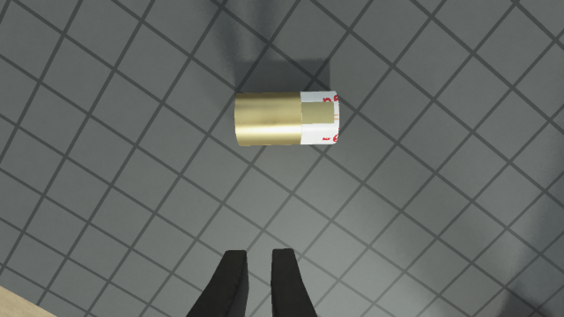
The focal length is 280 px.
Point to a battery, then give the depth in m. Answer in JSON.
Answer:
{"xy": [286, 118], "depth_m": 0.160}

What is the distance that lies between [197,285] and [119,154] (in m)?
0.119

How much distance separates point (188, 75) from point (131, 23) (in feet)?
0.153

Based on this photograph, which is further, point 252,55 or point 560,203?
point 560,203

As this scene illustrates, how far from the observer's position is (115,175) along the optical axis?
7.99 inches

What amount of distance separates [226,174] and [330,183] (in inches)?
3.01

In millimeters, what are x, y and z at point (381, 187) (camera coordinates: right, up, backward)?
(73, -22, -204)

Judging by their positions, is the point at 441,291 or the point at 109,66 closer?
the point at 109,66

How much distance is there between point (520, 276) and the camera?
22.1cm

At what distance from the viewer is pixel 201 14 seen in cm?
17.7

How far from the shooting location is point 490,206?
0.679ft

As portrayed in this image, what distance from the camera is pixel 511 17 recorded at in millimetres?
176

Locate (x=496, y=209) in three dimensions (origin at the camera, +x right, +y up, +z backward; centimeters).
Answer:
(16.1, -3.8, -20.7)

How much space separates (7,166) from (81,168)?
0.054 metres

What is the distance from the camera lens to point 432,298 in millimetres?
226

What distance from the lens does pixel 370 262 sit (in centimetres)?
21.9

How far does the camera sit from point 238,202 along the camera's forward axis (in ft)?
0.680
